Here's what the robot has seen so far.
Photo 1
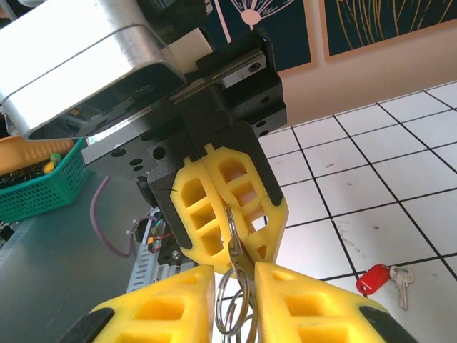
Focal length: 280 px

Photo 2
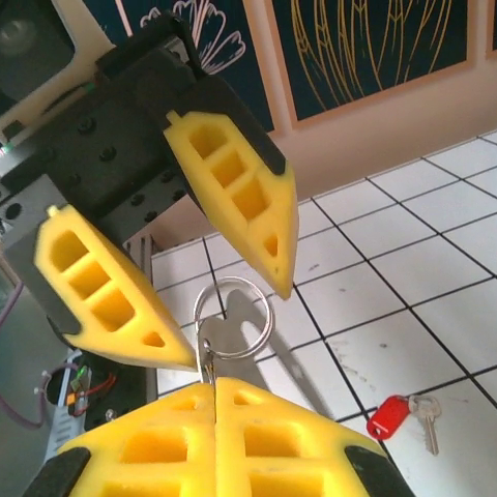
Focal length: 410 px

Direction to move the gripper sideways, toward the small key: right.
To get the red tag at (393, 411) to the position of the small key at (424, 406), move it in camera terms 25 mm to the right, 6 mm up and 4 mm back.
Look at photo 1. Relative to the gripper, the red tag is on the right.
